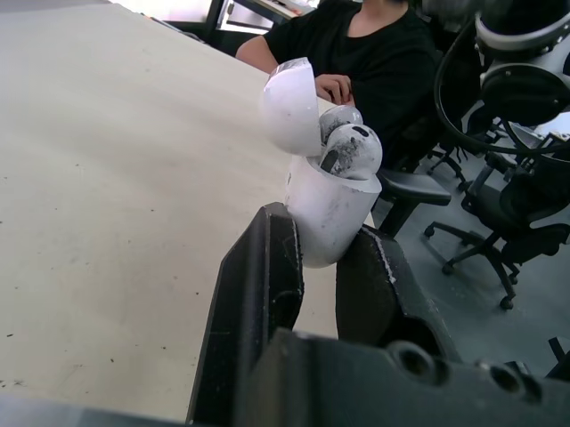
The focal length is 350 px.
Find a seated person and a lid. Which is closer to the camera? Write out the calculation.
Seated person: pixel (373, 53), depth: about 88.6 cm
Lid: pixel (292, 104), depth: about 7.4 cm
Compare the depths: 7.4 < 88.6
Answer: lid
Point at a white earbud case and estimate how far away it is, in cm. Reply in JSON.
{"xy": [328, 205], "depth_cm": 7.8}
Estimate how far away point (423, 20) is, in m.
0.87
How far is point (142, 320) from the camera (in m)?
0.16
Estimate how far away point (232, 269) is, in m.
0.07
